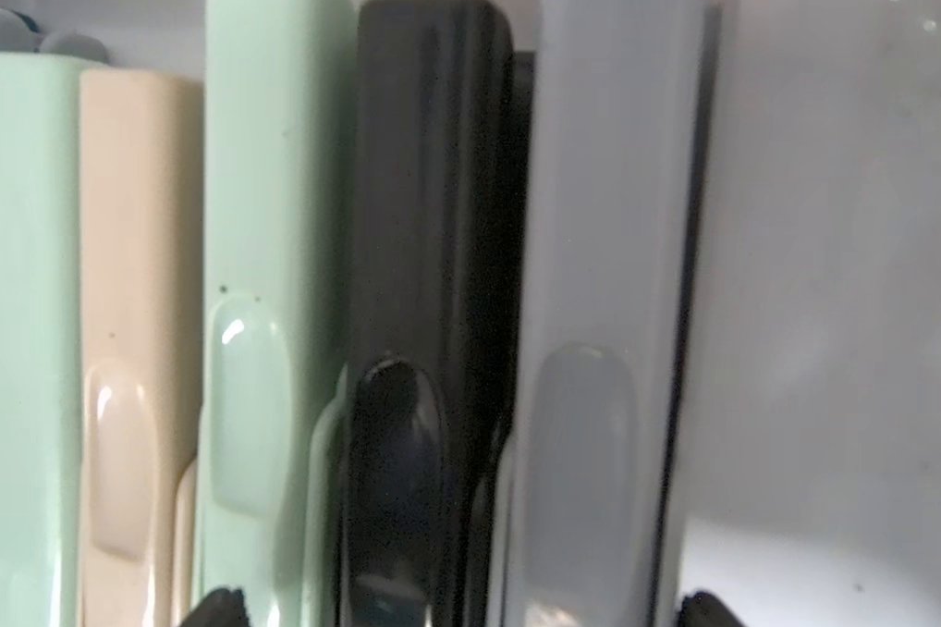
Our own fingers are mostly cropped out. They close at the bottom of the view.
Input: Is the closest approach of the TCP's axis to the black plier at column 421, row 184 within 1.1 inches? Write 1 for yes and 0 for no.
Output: 0
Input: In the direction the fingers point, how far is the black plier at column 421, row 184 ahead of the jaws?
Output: The forward offset of the black plier at column 421, row 184 from the gripper's fingertips along the gripper's axis is 0.018 metres.
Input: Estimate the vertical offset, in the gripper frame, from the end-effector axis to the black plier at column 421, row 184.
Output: For the arm to point straight at the black plier at column 421, row 184, its up/down shift in the tool frame is 0.058 metres up.
